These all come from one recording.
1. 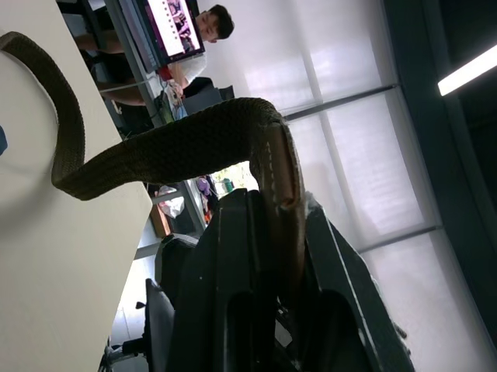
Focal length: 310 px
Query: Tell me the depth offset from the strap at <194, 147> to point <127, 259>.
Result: Around 32.8 cm.
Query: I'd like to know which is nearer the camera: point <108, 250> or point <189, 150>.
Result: Point <189, 150>.
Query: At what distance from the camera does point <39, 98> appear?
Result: Around 32.3 cm.
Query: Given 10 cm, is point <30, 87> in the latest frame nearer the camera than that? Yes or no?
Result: No.
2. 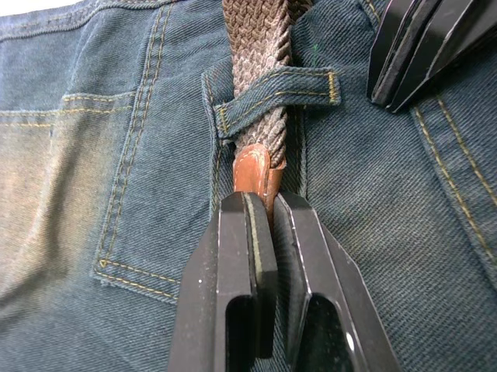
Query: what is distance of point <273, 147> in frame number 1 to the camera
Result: Around 7.1 cm.
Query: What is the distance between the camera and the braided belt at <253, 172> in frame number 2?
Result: Around 9.6 cm.
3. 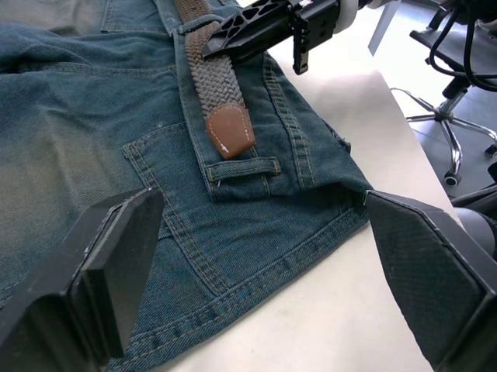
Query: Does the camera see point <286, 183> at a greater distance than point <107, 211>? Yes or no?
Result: Yes.
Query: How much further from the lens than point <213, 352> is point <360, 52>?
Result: Around 22.0 cm.
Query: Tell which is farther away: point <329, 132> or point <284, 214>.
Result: Point <329, 132>.
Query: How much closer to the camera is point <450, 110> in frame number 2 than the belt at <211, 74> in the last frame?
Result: 16.6 cm.
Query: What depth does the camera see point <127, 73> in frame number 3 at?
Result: Around 29.8 cm.
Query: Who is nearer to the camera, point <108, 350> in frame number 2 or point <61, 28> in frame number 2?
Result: Point <108, 350> in frame number 2.
